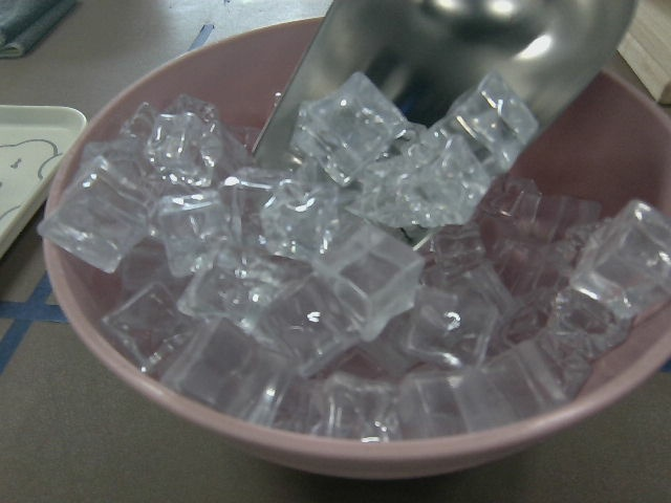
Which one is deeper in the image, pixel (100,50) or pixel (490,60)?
Pixel (100,50)
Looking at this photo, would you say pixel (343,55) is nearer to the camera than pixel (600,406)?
No
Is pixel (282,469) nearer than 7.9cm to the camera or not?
No
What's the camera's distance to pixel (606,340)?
13.6cm
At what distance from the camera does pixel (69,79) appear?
39.3cm
